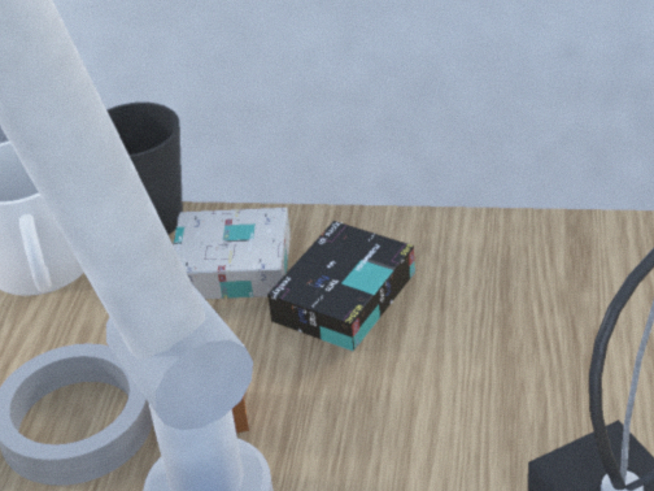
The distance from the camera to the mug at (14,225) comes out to 873 millimeters.
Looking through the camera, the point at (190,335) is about 626 millimeters away.
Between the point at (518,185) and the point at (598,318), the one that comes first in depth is the point at (598,318).
